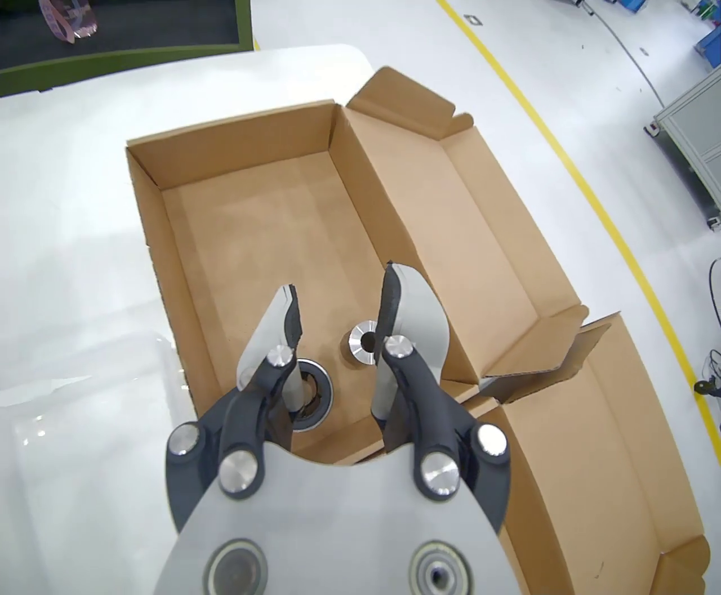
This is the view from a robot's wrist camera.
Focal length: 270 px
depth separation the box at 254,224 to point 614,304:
87.1 centimeters
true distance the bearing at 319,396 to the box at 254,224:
19.6 centimeters
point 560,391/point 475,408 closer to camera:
point 475,408
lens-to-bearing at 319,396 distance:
20.3 centimeters
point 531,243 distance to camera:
36.7 centimeters
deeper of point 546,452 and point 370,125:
point 370,125
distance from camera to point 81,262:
26.2 centimeters
